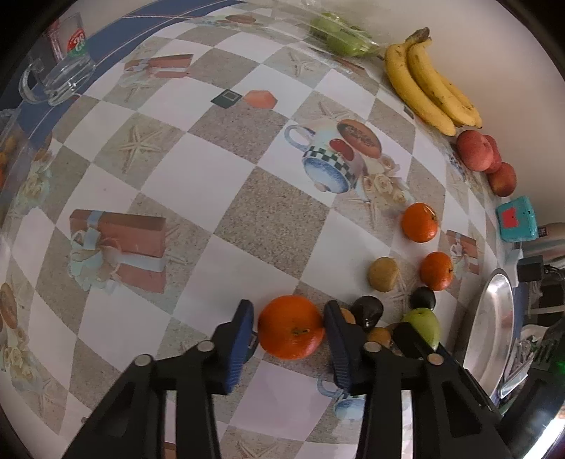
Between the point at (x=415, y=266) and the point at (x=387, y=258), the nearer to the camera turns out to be the point at (x=387, y=258).
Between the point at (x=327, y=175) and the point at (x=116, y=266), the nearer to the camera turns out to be the point at (x=116, y=266).
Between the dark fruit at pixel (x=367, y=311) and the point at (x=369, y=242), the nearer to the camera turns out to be the dark fruit at pixel (x=367, y=311).
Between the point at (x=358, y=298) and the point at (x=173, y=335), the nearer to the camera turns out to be the point at (x=173, y=335).
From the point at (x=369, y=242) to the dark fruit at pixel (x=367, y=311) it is 6 centimeters.
